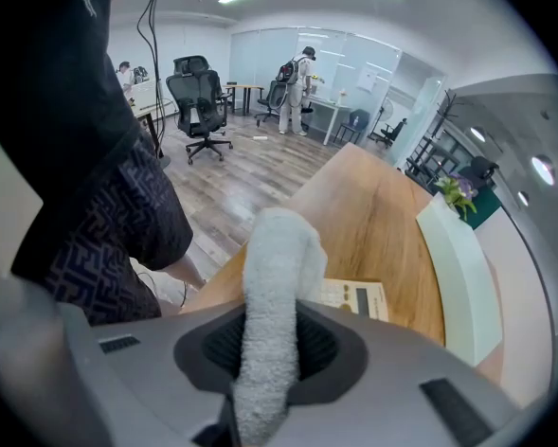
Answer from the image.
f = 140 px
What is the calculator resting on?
The calculator is on the wooden desk.
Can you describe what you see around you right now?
I'm looking at an office with a wood-look floor, glass partitions and several office chairs. A white fuzzy item is held in front of me over a wooden desk, and a person in dark patterned shorts stands close by on the left. Farther back, someone wearing a backpack stands near a table, and another person is at the far left.
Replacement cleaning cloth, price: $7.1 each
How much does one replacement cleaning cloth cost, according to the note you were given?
$7.1 each
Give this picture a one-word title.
Office
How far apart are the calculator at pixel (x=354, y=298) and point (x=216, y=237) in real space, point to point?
105.2 cm.
